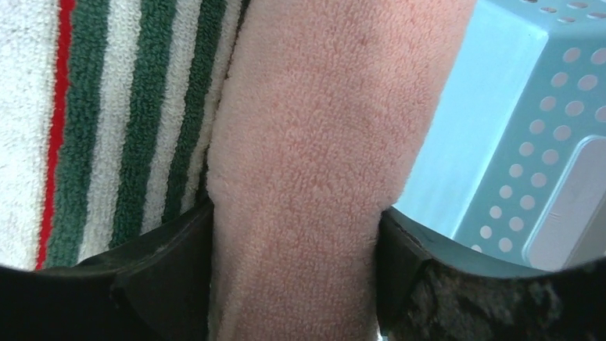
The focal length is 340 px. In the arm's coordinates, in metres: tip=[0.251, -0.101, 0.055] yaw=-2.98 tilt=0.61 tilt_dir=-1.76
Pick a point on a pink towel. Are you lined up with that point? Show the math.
Pink towel: at (351, 36)
Spot straight below the gripper: (293, 196)
Gap right in the picture ≈ 0.010 m
Gap up in the picture ≈ 0.066 m
Picture right, in the arm's axes = (cos(yaw), sin(yaw)) = (cos(-2.98), sin(-2.98)) = (-0.987, -0.161)
Picture up, in the arm's axes = (-sin(yaw), cos(yaw)) = (0.161, -0.987)
Move = gap right · picture right + gap up · picture up = 0.010 · (-0.987, -0.161) + 0.066 · (0.161, -0.987) = (0.001, -0.067) m
Target = tip + move = (0.251, -0.101) + (0.001, -0.067) = (0.252, -0.168) m
Length of the move = √(0.001² + (-0.067)²) = 0.067 m
Lined up (within 0.02 m)? 0.067 ≥ 0.02, so no
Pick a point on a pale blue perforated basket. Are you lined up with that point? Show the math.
Pale blue perforated basket: at (507, 172)
Spot straight below the gripper: (293, 196)
Gap right in the picture ≈ 0.144 m
Gap up in the picture ≈ -0.011 m, ignoring height (the point only appears above the landing spot because of the viewpoint)
Picture right, in the arm's axes = (cos(yaw), sin(yaw)) = (cos(-2.98), sin(-2.98)) = (-0.987, -0.161)
Picture up, in the arm's axes = (-sin(yaw), cos(yaw)) = (0.161, -0.987)
Move = gap right · picture right + gap up · picture up = 0.144 · (-0.987, -0.161) + (-0.011) · (0.161, -0.987) = (-0.144, -0.012) m
Target = tip + move = (0.251, -0.101) + (-0.144, -0.012) = (0.107, -0.113) m
Length of the move = √((-0.144)² + (-0.012)²) = 0.144 m
Lined up (within 0.02 m)? 0.144 ≥ 0.02, so no
